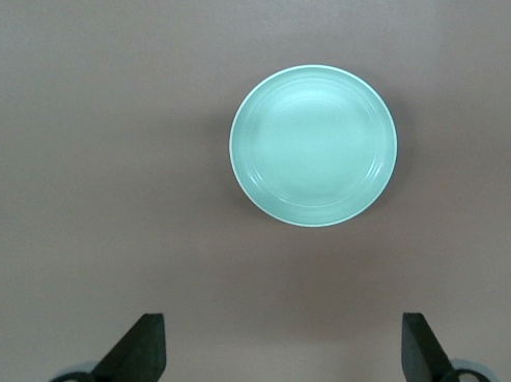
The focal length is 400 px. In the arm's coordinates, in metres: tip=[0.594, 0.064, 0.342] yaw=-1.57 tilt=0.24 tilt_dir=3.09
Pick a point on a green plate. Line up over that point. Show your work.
Green plate: at (312, 147)
Going straight down, the gripper lands at: (303, 130)
Error right in the image ~ 0.010 m
Error up in the image ~ -0.023 m
Image right, in the arm's axes = (cos(yaw), sin(yaw)) = (cos(-1.57), sin(-1.57)) = (0.001, -1.000)
Image up, in the arm's axes = (-sin(yaw), cos(yaw)) = (1.000, 0.001)
Move = error right * image right + error up * image up = 0.010 * (0.001, -1.000) + (-0.023) * (1.000, 0.001) = (-0.023, -0.010) m
New position = tip + move = (0.594, 0.064) + (-0.023, -0.010) = (0.571, 0.054) m
Length of the move = sqrt((-0.023)**2 + (-0.010)**2) = 0.025 m
Lined up before moving (within 0.02 m)? 0.025 >= 0.02, so no
